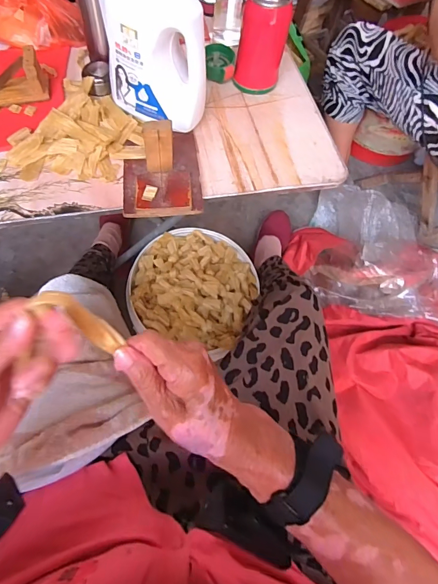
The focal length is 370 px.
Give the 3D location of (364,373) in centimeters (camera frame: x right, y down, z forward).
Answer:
(28.2, 14.3, 85.3)

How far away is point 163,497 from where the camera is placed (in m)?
0.477

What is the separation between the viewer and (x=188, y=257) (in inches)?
30.74

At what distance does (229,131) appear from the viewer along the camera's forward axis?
24.08 inches

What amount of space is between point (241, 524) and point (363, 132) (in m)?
1.188

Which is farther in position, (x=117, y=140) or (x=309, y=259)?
(x=309, y=259)

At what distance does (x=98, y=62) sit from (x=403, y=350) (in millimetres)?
820

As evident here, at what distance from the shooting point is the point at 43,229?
1045mm

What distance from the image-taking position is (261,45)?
567 mm

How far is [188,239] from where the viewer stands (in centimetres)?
78.9

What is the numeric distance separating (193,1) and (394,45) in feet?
2.170

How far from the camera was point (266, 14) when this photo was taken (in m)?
0.521

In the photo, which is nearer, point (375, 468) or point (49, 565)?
point (49, 565)

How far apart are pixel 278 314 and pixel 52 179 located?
0.408m

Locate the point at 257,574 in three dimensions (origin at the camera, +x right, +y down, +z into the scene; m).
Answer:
(0.028, 0.237, 0.405)

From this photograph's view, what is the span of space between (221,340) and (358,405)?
29.5cm

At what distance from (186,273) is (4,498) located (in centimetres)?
49.6

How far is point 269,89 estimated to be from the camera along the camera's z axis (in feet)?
2.147

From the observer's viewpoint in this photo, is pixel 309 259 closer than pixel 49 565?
No

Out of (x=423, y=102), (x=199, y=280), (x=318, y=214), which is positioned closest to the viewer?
(x=199, y=280)

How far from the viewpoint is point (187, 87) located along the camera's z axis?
0.519 metres

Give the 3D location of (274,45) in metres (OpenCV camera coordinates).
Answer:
(0.094, -0.418, 0.569)

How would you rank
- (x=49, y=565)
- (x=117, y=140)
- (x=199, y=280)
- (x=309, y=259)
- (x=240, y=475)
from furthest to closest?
1. (x=309, y=259)
2. (x=199, y=280)
3. (x=117, y=140)
4. (x=49, y=565)
5. (x=240, y=475)
